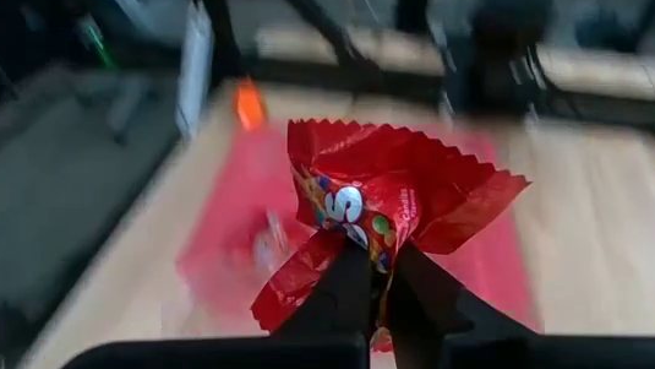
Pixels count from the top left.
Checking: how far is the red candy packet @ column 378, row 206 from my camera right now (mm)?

93

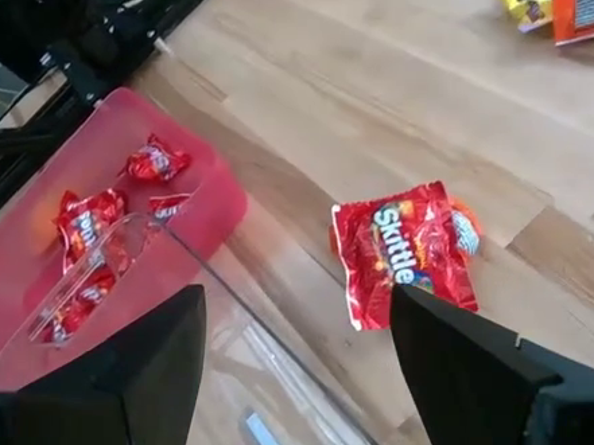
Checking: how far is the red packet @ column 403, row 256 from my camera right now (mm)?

266

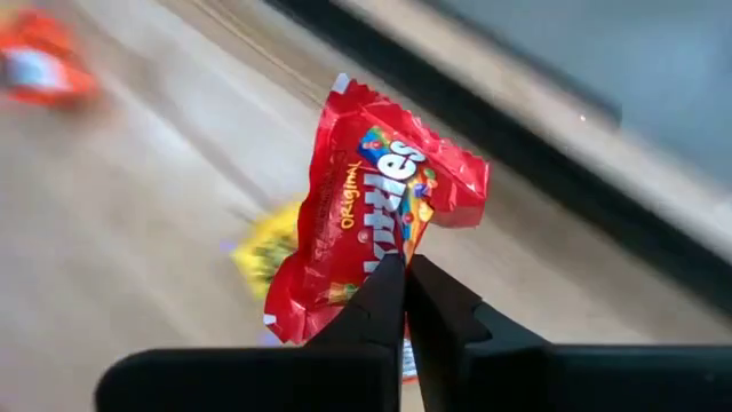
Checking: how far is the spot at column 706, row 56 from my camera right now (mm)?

168

